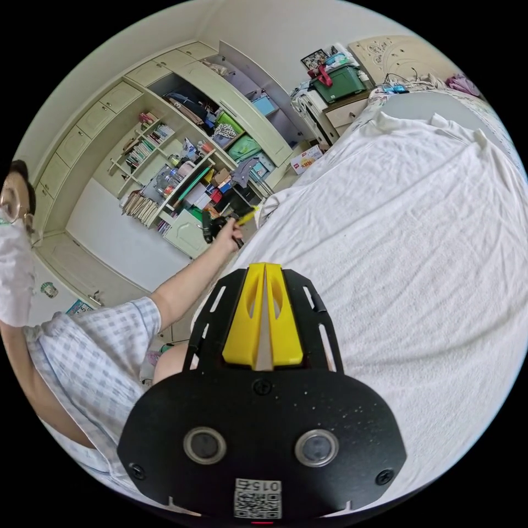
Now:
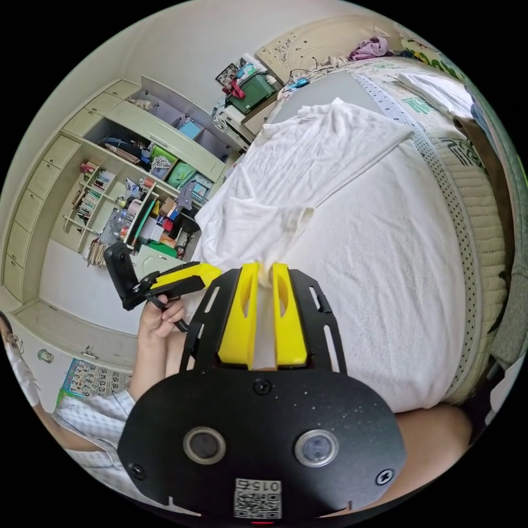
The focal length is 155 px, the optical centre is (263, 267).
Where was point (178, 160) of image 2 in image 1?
[244, 133]
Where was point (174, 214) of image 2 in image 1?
[225, 187]
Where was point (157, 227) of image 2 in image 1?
[205, 195]
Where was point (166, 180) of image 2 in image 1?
[227, 149]
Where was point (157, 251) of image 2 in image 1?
[197, 220]
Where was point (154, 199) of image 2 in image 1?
[209, 167]
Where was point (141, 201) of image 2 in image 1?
[195, 165]
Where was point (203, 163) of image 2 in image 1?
[270, 143]
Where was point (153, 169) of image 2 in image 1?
[215, 135]
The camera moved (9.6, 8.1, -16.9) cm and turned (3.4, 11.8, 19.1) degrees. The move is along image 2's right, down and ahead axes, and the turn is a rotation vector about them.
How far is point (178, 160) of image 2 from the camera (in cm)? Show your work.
In image 1: (244, 133)
Lens distortion: too large to triangulate
Depth ≈ 177.1 cm
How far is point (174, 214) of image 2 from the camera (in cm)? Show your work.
In image 1: (225, 187)
Lens distortion: too large to triangulate
Depth ≈ 187.6 cm
